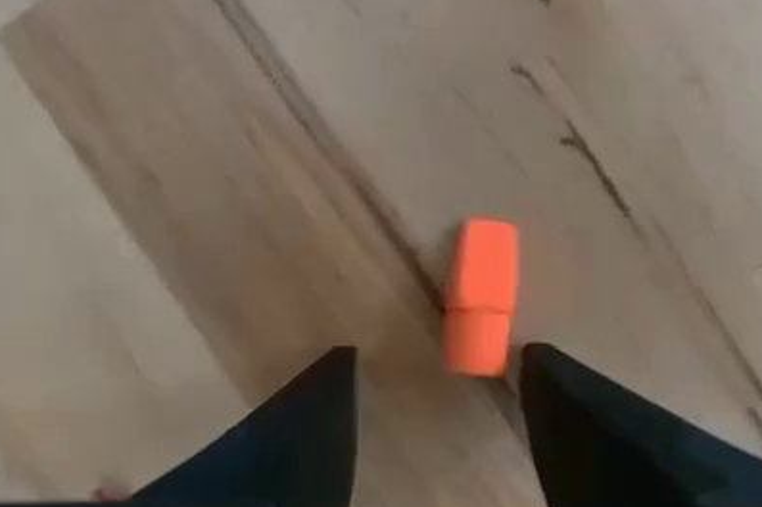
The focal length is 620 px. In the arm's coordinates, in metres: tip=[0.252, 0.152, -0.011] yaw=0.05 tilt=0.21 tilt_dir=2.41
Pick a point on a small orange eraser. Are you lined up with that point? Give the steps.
Small orange eraser: pixel (480, 294)
Spot straight below the gripper: (449, 371)
Offset right in the image: about 0.005 m
Offset up in the image: about 0.015 m
Image right, in the arm's axes = (cos(yaw), sin(yaw)) = (cos(0.05), sin(0.05)) = (0.999, 0.050)
Image up, in the arm's axes = (-sin(yaw), cos(yaw)) = (-0.050, 0.999)
Move = offset right * image right + offset up * image up = 0.005 * (0.999, 0.050) + 0.015 * (-0.050, 0.999) = (0.004, 0.015) m
New position = tip + move = (0.252, 0.152) + (0.004, 0.015) = (0.256, 0.167) m
Length of the move = sqrt(0.004^2 + 0.015^2) = 0.016 m
Lined up (within 0.02 m)? 0.016 < 0.02, so yes
